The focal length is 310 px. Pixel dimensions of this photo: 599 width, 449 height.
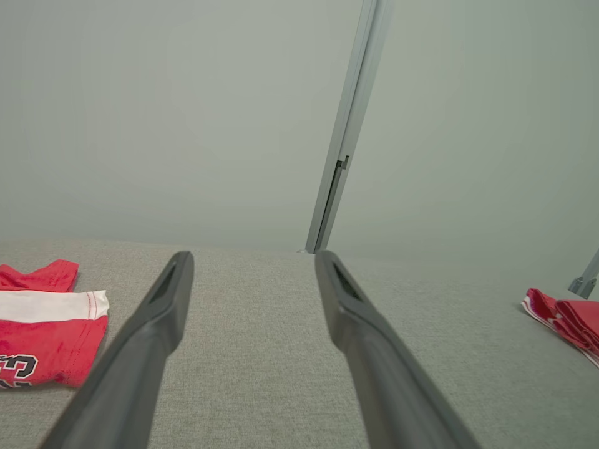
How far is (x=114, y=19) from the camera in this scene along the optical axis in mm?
534

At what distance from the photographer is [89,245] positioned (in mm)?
411

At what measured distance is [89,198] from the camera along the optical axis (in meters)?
0.634

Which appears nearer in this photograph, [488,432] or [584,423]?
[488,432]

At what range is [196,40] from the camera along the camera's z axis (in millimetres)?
588

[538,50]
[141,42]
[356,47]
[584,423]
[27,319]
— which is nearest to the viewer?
[27,319]

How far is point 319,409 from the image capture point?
0.234 m

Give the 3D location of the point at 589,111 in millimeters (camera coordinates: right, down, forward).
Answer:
(778, -304, 892)

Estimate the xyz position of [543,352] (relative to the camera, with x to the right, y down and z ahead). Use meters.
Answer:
(0.283, 0.150, 0.374)

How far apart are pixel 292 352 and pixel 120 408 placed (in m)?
0.246

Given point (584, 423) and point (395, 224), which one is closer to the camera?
point (584, 423)

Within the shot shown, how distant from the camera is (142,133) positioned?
61.9cm

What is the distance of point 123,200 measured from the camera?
0.657 m

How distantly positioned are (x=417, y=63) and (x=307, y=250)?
512 mm

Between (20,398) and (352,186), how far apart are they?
74.9 centimetres

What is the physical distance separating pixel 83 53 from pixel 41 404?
0.622 m

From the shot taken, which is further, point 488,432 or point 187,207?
point 187,207

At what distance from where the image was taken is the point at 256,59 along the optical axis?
633mm

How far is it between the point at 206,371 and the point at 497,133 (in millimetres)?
919

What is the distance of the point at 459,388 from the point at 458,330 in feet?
0.322

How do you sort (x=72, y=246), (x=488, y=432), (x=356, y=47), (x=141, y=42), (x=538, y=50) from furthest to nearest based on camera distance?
(x=538, y=50), (x=356, y=47), (x=141, y=42), (x=72, y=246), (x=488, y=432)

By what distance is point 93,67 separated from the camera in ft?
1.805

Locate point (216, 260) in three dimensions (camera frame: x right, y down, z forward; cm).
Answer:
(-12.1, 5.2, 43.0)
